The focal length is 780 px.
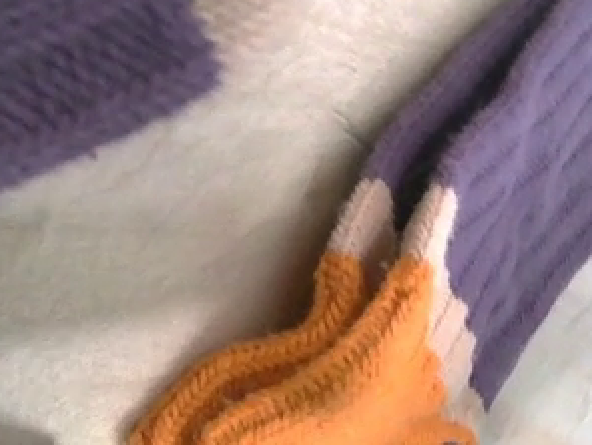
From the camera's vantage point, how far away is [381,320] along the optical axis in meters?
0.104

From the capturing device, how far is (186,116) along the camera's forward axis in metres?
0.087

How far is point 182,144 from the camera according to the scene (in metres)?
0.088

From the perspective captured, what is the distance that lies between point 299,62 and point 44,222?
1.52 inches

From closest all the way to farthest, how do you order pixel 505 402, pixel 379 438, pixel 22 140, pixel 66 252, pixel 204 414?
pixel 22 140 → pixel 66 252 → pixel 204 414 → pixel 379 438 → pixel 505 402

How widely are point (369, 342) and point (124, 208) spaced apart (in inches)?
1.50

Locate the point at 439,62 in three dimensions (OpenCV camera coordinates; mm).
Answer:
(22, -25, 124)

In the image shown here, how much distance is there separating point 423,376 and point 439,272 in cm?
2.1

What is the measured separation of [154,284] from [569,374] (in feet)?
0.710

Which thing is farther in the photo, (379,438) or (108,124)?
(379,438)

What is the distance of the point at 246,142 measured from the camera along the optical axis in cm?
9.7

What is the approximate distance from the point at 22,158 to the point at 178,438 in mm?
58

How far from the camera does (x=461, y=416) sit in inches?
6.32

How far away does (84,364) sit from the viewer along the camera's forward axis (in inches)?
3.58

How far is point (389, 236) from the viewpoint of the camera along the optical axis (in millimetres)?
114

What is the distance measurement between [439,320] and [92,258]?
6.4 cm

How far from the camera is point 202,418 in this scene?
4.03 inches

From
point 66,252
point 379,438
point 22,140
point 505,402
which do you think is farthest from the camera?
point 505,402

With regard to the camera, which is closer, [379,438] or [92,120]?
[92,120]

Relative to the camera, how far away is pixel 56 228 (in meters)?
0.079

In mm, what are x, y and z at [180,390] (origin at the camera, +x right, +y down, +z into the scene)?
(-16, 22, 103)

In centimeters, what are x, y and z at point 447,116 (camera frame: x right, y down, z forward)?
(2.3, -1.6, 12.1)

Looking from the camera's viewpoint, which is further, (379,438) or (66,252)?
(379,438)
